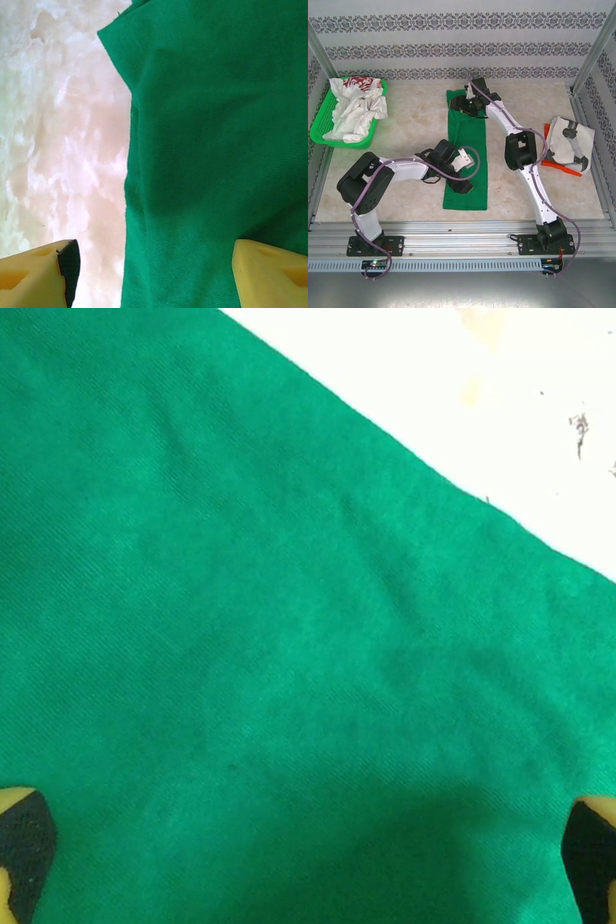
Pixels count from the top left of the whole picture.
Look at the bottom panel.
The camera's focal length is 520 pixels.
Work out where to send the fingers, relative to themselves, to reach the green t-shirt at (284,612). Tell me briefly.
Looks like 0.4cm left, 2.6cm up and 3.3cm forward.

